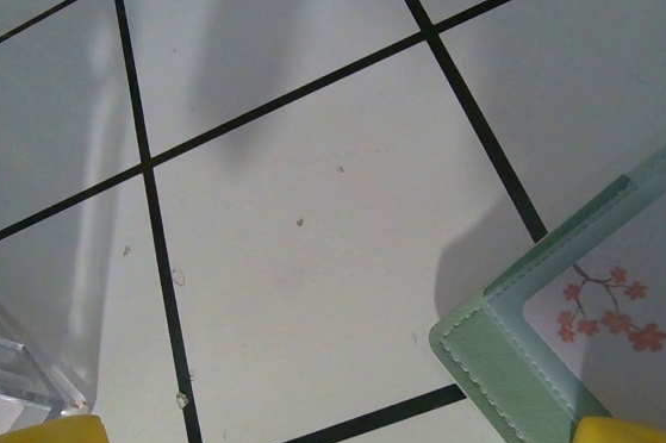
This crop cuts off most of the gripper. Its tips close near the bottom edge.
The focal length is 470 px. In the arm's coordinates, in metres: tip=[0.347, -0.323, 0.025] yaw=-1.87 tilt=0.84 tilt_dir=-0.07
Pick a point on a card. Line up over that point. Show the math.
Card: pixel (627, 317)
Going straight down, the gripper lands at: (358, 441)
Offset right in the picture ≈ 0.058 m
Offset up in the picture ≈ 0.024 m
Picture right, in the arm's axes = (cos(yaw), sin(yaw)) = (cos(-1.87), sin(-1.87)) = (-0.295, -0.956)
Picture up, in the arm's axes = (-sin(yaw), cos(yaw)) = (0.956, -0.295)
Move = offset right * picture right + offset up * picture up = 0.058 * (-0.295, -0.956) + 0.024 * (0.956, -0.295) = (0.006, -0.063) m
Goal = tip + move = (0.347, -0.323) + (0.006, -0.063) = (0.353, -0.386) m
Length of the move = sqrt(0.006^2 + (-0.063)^2) = 0.063 m
Lined up before moving (within 0.02 m)? 0.063 >= 0.02, so no
